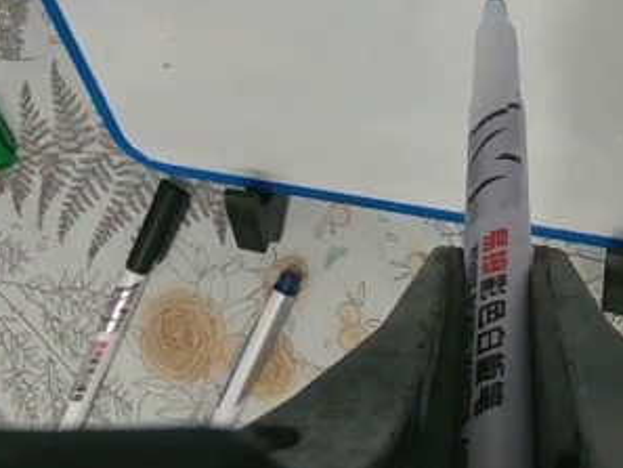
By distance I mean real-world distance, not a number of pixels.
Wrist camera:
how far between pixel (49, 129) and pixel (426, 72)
21.8 cm.

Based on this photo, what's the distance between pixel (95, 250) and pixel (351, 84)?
17.5 cm.

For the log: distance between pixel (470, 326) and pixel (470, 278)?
1.0 cm.

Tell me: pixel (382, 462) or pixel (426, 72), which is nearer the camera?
Pixel (382, 462).

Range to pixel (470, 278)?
12.8 cm.

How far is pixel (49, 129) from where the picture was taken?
44.7 cm.

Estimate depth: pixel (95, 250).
43.8 cm.

